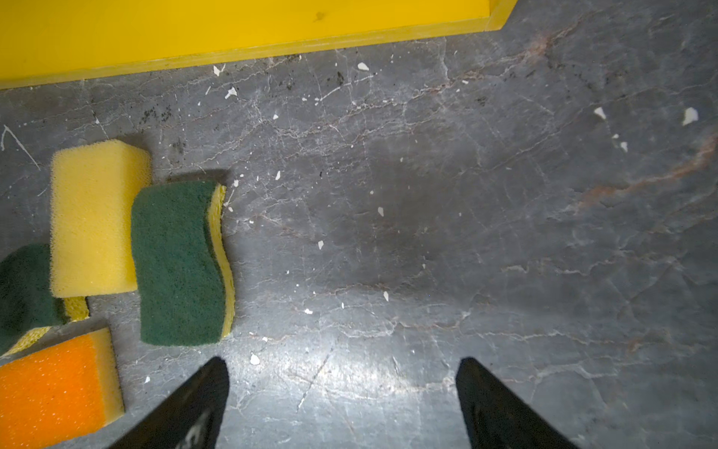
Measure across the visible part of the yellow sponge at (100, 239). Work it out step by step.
Physical size: about 11.2 cm
Edges: (100, 294), (101, 142)
Size in pixels = sqrt((101 - 100)^2 + (294 - 142)^2) = 152 px
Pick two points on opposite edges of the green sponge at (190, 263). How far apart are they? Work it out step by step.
Physical size: about 6.8 cm
Edges: (135, 268), (227, 260)
Size in pixels = sqrt((227 - 135)^2 + (268 - 260)^2) = 92 px
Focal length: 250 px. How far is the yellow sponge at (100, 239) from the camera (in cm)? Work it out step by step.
Depth = focal length * physical size / size in pixels = 250 * 11.2 / 152 = 18.4 cm
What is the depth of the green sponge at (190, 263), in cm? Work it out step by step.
Depth = focal length * physical size / size in pixels = 250 * 6.8 / 92 = 18.5 cm
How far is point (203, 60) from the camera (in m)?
0.21
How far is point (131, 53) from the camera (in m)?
0.22
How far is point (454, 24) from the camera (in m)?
0.17
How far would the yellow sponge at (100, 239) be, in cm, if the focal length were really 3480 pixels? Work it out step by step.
Depth = focal length * physical size / size in pixels = 3480 * 11.2 / 152 = 256.4 cm
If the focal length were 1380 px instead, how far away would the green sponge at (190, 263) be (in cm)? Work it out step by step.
Depth = focal length * physical size / size in pixels = 1380 * 6.8 / 92 = 102.0 cm
